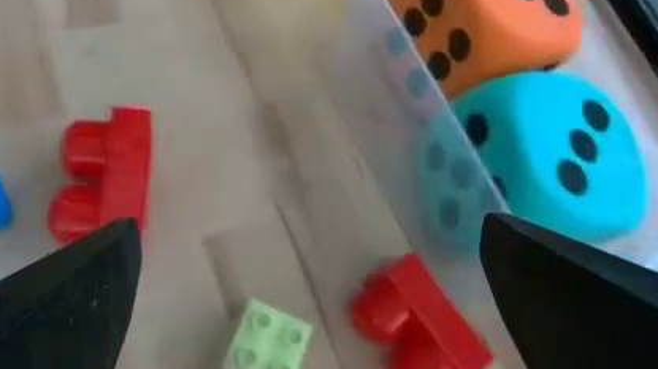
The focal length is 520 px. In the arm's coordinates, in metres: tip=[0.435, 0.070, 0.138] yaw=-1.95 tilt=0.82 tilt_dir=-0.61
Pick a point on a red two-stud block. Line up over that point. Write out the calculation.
Red two-stud block: at (406, 317)
Going straight down, the gripper lands at: (223, 326)
Gap right in the image ≈ 0.084 m
Gap up in the image ≈ 0.005 m
Image right, in the arm's axes = (cos(yaw), sin(yaw)) = (cos(-1.95), sin(-1.95)) = (-0.370, -0.929)
Image up, in the arm's axes = (-sin(yaw), cos(yaw)) = (0.929, -0.370)
Move = gap right · image right + gap up · image up = 0.084 · (-0.370, -0.929) + 0.005 · (0.929, -0.370) = (-0.026, -0.080) m
Goal = tip + move = (0.435, 0.070) + (-0.026, -0.080) = (0.409, -0.010) m
Distance to move = √((-0.026)² + (-0.080)²) = 0.084 m
Lined up to begin with (within 0.02 m)? 0.084 ≥ 0.02, so no
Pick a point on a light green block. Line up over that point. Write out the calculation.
Light green block: at (265, 355)
Going straight down, the gripper lands at: (223, 326)
Gap right in the image ≈ 0.016 m
Gap up in the image ≈ -0.014 m
Image right, in the arm's axes = (cos(yaw), sin(yaw)) = (cos(-1.95), sin(-1.95)) = (-0.370, -0.929)
Image up, in the arm's axes = (-sin(yaw), cos(yaw)) = (0.929, -0.370)
Move = gap right · image right + gap up · image up = 0.016 · (-0.370, -0.929) + (-0.014) · (0.929, -0.370) = (-0.019, -0.010) m
Goal = tip + move = (0.435, 0.070) + (-0.019, -0.010) = (0.416, 0.060) m
Distance to move = √((-0.019)² + (-0.010)²) = 0.021 m
Lined up to begin with (within 0.02 m)? 0.021 ≥ 0.02, so no
